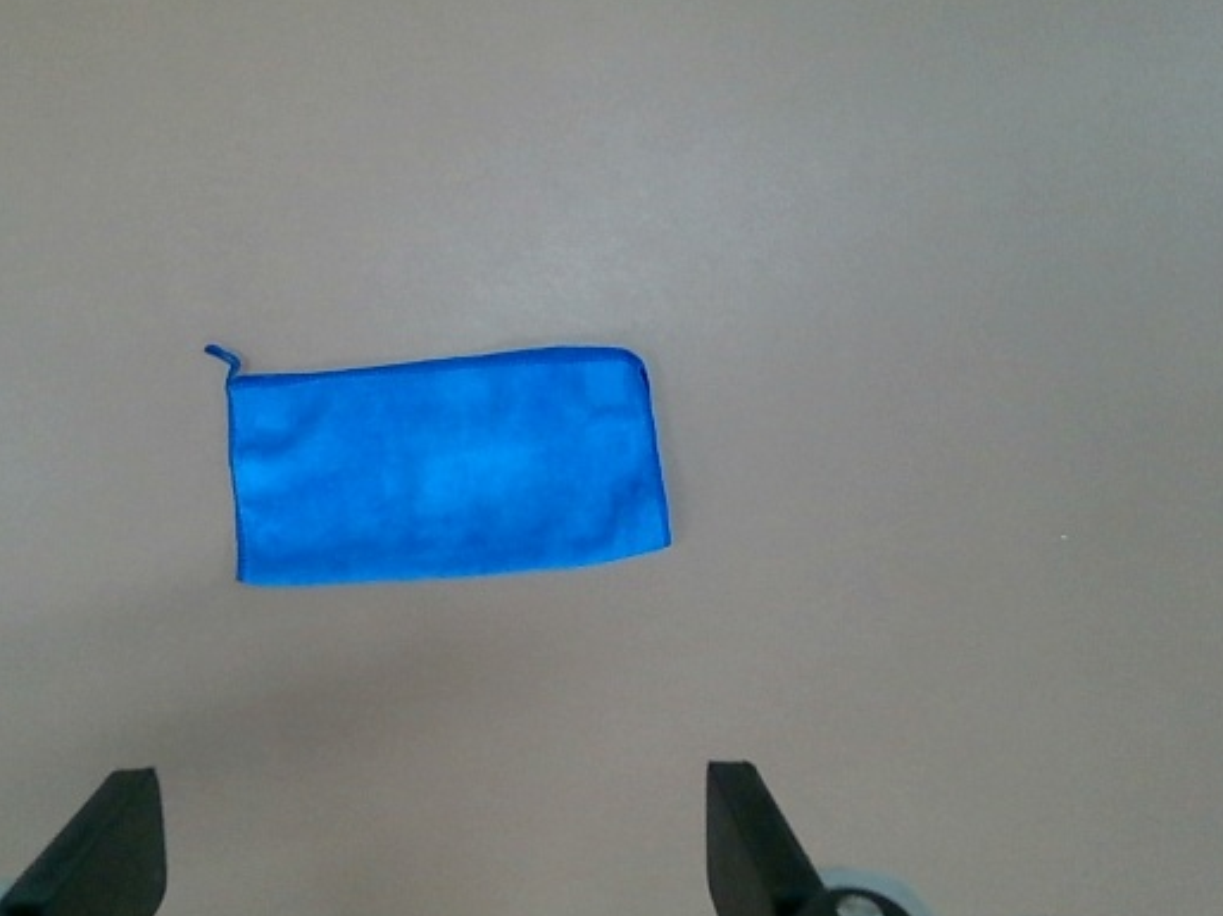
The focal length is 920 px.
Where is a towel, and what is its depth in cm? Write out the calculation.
Pixel: (446, 469)
Endpoints: (230, 467), (658, 445)
Apparent size = sqrt((658 - 230)**2 + (467 - 445)**2) = 429 px
Physical size ~ 29.7 cm
Depth = focal length * physical size / apparent size = 920 * 29.7 / 429 = 63.7 cm
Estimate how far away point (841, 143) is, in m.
0.628
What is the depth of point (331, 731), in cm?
65.1
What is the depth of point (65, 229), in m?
0.629
